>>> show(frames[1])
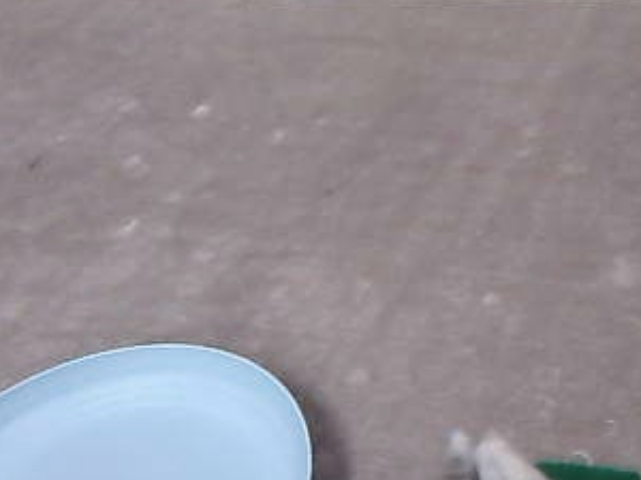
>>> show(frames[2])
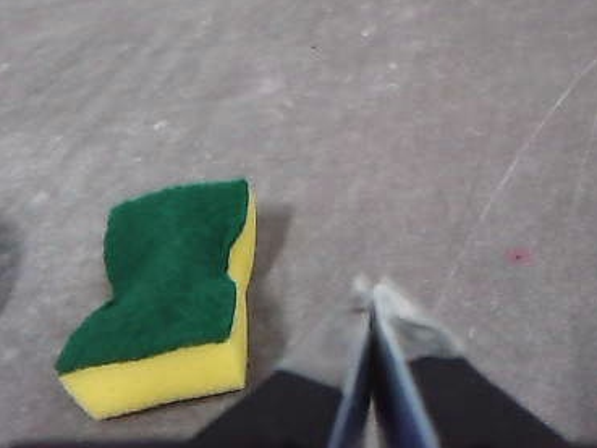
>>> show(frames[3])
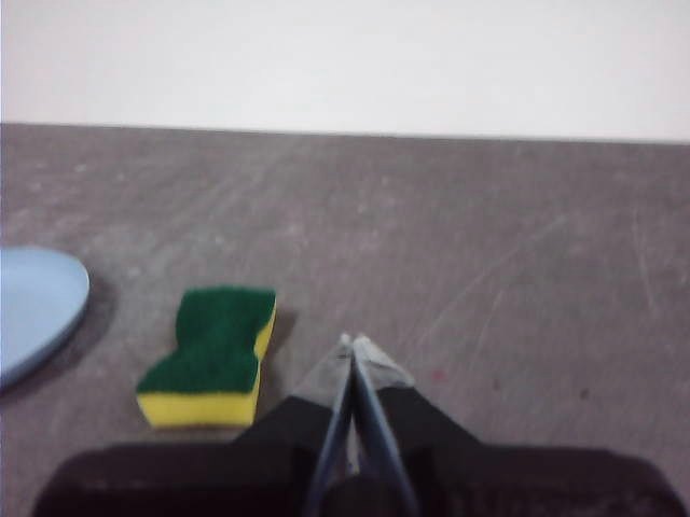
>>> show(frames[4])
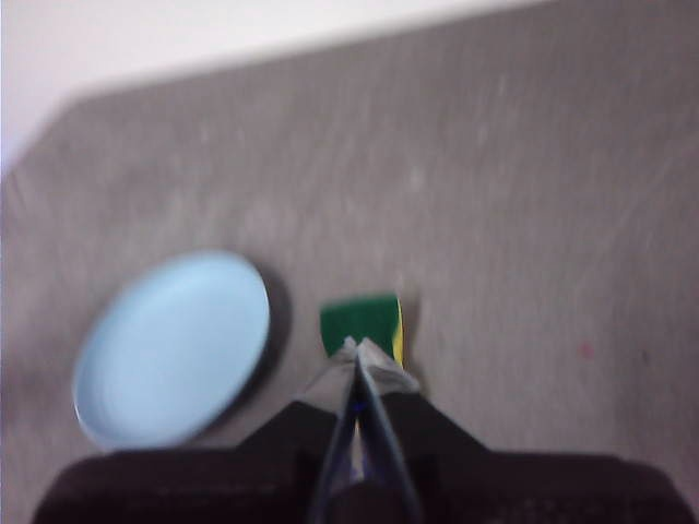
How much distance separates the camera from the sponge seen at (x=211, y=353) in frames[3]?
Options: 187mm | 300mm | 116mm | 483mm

300mm

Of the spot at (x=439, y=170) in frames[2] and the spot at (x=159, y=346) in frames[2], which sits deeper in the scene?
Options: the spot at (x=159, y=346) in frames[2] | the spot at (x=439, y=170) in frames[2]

the spot at (x=439, y=170) in frames[2]

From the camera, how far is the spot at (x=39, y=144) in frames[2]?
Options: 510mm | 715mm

510mm

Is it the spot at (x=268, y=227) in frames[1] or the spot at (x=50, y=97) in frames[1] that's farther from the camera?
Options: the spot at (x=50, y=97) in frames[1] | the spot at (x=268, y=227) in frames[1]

the spot at (x=50, y=97) in frames[1]

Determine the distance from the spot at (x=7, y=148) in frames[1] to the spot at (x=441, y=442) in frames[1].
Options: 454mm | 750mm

454mm

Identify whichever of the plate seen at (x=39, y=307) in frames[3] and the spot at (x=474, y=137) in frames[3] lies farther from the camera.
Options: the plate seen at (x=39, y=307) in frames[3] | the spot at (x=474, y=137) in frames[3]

the spot at (x=474, y=137) in frames[3]

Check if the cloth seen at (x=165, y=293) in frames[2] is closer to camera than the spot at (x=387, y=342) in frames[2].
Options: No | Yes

No

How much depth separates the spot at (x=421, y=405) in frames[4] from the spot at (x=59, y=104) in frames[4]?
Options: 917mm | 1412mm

917mm

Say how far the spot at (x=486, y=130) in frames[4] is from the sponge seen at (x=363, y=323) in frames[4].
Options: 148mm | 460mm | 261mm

261mm

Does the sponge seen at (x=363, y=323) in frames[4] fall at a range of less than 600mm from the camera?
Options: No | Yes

Yes

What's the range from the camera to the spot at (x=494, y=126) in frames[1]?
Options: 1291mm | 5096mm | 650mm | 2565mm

650mm

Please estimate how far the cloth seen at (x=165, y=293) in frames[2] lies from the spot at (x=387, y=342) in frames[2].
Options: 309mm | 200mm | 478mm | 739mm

200mm

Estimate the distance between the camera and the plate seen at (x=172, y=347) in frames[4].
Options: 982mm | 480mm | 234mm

480mm

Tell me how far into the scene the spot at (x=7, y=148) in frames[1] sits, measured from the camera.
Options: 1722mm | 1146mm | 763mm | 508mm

763mm

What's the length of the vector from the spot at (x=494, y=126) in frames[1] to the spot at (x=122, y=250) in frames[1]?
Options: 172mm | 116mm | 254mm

254mm

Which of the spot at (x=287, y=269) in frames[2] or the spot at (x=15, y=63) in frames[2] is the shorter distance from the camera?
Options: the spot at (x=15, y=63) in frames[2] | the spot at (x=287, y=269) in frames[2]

the spot at (x=287, y=269) in frames[2]

